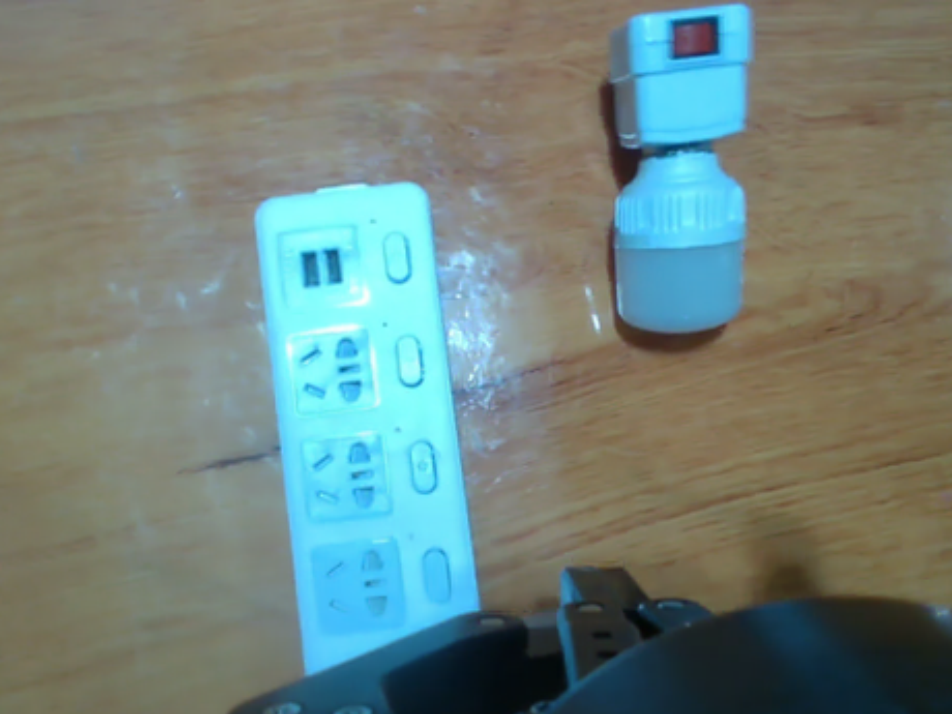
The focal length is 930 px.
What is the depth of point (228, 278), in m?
0.40
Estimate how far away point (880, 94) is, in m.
0.41
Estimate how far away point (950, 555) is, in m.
0.40
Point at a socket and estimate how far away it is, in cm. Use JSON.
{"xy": [344, 462], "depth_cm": 36.5}
